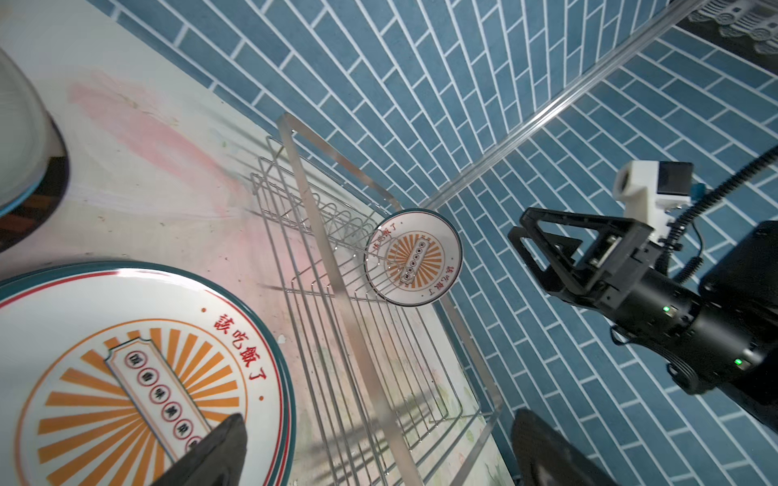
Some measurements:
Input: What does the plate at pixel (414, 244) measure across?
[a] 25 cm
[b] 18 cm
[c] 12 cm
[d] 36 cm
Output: [b] 18 cm
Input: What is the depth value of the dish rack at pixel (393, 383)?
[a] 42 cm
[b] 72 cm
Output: [a] 42 cm
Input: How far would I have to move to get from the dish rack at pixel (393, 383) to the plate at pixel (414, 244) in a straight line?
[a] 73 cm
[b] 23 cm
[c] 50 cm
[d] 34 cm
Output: [b] 23 cm
